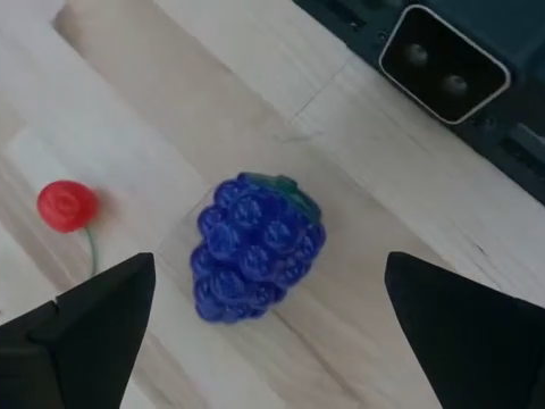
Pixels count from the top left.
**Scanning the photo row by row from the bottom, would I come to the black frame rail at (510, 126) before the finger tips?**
No.

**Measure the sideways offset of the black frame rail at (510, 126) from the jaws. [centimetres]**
It's 11 centimetres right.

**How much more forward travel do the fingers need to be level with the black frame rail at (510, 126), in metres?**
The black frame rail at (510, 126) is 0.06 metres ahead.

